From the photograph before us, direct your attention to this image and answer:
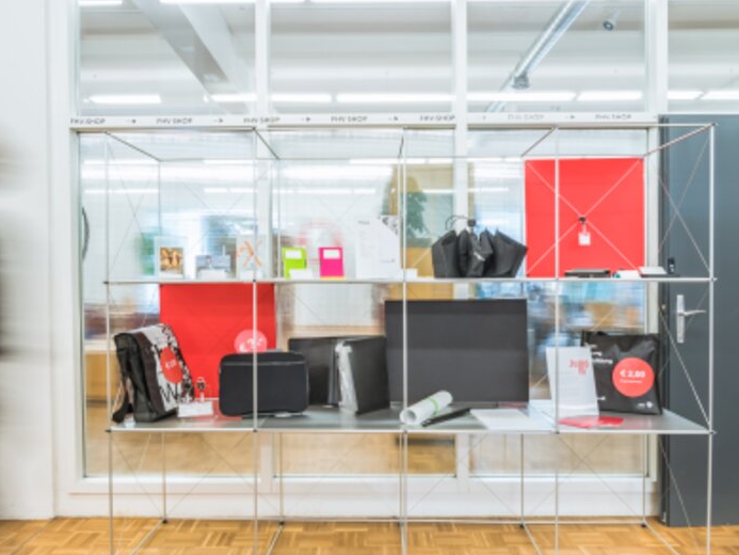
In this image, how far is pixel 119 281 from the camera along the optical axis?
309cm

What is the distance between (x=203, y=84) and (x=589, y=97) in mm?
2159

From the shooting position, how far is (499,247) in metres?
3.10

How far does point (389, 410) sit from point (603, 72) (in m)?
2.28

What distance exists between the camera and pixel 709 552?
9.97ft

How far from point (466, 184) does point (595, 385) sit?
4.27 feet

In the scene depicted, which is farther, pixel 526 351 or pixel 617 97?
pixel 617 97

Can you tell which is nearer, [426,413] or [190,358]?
[426,413]

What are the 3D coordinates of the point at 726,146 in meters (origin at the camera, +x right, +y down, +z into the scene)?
(1.86, -0.67, 3.72)

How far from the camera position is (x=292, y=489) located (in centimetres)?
375

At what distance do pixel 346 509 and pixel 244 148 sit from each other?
2081 millimetres

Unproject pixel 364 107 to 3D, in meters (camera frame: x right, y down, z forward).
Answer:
(-0.03, -0.95, 3.98)

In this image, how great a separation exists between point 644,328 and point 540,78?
1.52m

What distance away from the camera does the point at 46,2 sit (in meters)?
3.78

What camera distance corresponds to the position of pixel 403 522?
121 inches

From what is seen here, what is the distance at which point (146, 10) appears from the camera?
4.10 metres

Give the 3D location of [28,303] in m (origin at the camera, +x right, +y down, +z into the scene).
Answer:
(-1.86, 0.15, 3.73)

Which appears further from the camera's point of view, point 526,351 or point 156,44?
point 156,44

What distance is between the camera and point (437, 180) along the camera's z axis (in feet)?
12.7

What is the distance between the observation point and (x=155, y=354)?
3129 millimetres

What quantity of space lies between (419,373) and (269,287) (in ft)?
3.02
